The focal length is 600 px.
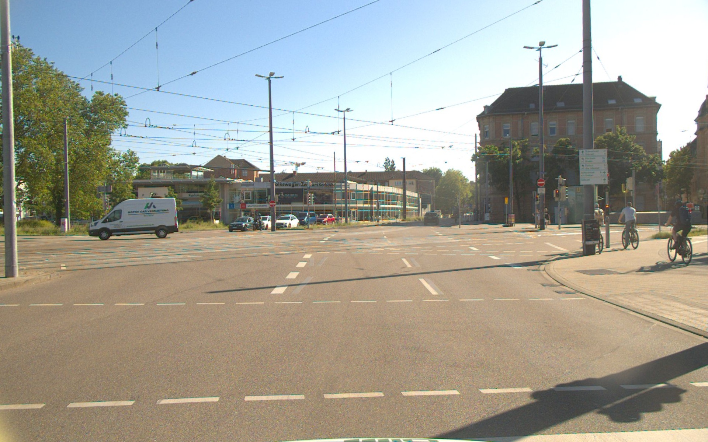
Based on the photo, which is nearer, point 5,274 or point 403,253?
point 5,274

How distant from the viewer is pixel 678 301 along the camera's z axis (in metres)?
10.6

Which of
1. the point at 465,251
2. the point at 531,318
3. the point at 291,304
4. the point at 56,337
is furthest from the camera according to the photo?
the point at 465,251

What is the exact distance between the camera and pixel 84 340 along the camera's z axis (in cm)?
744

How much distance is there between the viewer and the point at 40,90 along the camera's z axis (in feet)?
212

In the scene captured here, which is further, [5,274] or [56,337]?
[5,274]

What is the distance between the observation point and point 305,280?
47.5 ft

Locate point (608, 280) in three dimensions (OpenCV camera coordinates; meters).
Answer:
(5.91, 1.43, 14.14)

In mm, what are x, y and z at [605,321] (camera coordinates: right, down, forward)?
(3728, 1500, 9037)

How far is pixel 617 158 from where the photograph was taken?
75.9 metres

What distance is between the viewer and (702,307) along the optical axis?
392 inches

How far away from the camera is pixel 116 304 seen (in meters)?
10.5

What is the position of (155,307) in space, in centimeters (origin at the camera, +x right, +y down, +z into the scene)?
(-355, 148, 1031)

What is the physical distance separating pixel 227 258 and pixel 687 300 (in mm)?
14302

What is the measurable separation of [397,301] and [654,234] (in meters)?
27.6

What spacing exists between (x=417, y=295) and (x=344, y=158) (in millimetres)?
65313

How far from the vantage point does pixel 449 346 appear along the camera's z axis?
23.6 feet

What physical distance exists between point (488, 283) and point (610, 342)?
21.7ft

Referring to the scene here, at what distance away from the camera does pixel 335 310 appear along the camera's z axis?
9865 millimetres

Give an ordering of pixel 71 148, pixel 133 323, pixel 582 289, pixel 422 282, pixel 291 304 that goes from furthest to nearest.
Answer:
pixel 71 148
pixel 422 282
pixel 582 289
pixel 291 304
pixel 133 323

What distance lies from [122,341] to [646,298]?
921 cm

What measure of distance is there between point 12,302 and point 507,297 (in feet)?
30.1

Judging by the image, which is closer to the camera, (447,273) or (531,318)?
(531,318)
